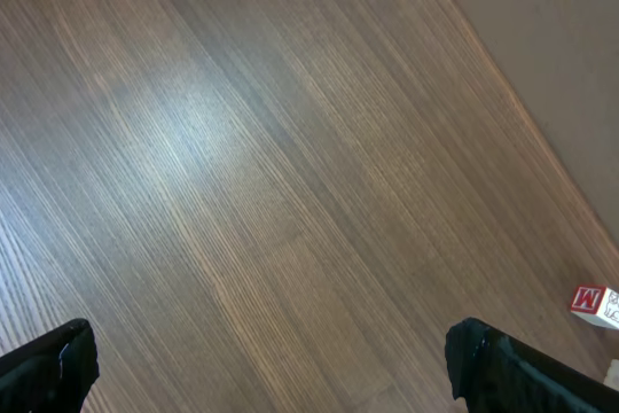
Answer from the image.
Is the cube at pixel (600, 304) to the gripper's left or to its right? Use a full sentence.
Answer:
For alignment with the cube at pixel (600, 304), the direction of travel is right.
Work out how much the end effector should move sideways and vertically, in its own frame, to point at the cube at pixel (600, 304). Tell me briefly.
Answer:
You'd move 30.6 cm to the right and 16.4 cm down.
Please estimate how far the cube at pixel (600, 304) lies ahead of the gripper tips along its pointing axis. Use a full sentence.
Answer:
The remaining forward travel before the fingers are even with the cube at pixel (600, 304) is 20.3 cm.
